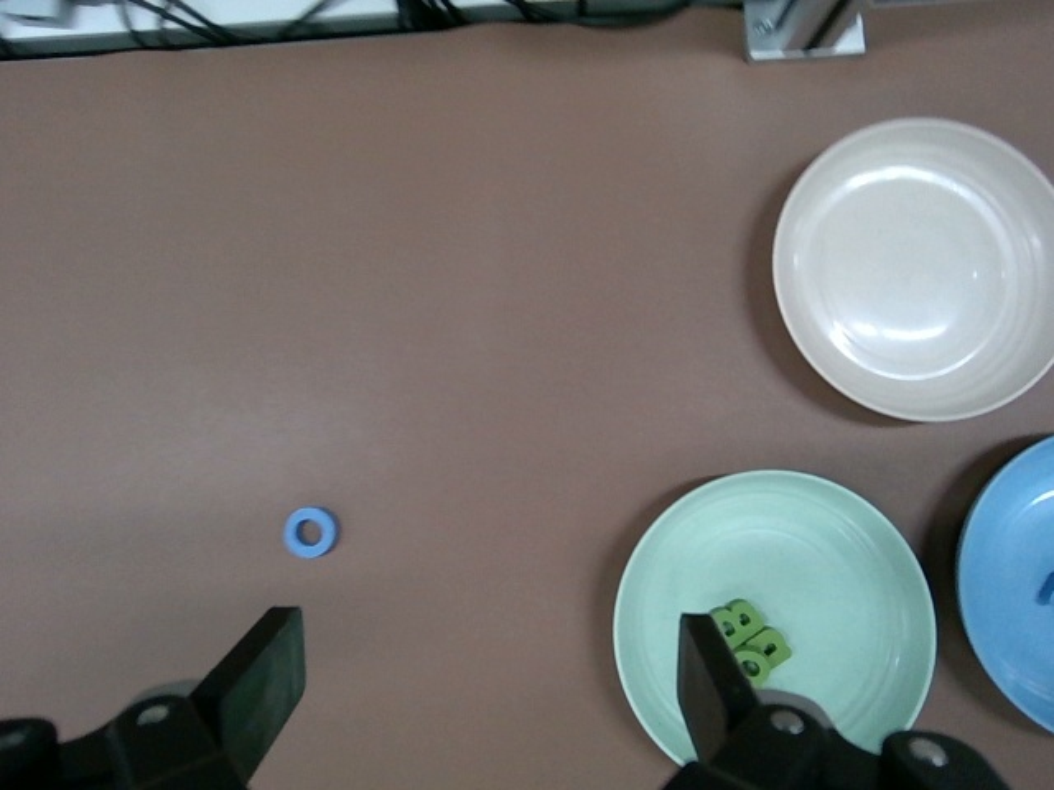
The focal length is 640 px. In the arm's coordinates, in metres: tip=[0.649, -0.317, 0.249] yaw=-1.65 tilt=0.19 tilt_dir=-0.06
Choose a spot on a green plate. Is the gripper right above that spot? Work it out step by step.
Green plate: pixel (788, 542)
Spot straight below the gripper: (520, 539)
Error right in the picture: about 0.172 m
Error up in the picture: about -0.005 m
Picture right, in the arm's axes = (cos(yaw), sin(yaw)) = (cos(-1.65), sin(-1.65)) = (-0.079, -0.997)
Picture up, in the arm's axes = (-sin(yaw), cos(yaw)) = (0.997, -0.079)
Move = error right * picture right + error up * picture up = 0.172 * (-0.079, -0.997) + (-0.005) * (0.997, -0.079) = (-0.019, -0.171) m
New position = tip + move = (0.649, -0.317) + (-0.019, -0.171) = (0.630, -0.488) m
Distance to move = sqrt((-0.019)^2 + (-0.171)^2) = 0.172 m
Lined up (within 0.02 m)? 0.172 >= 0.02, so no
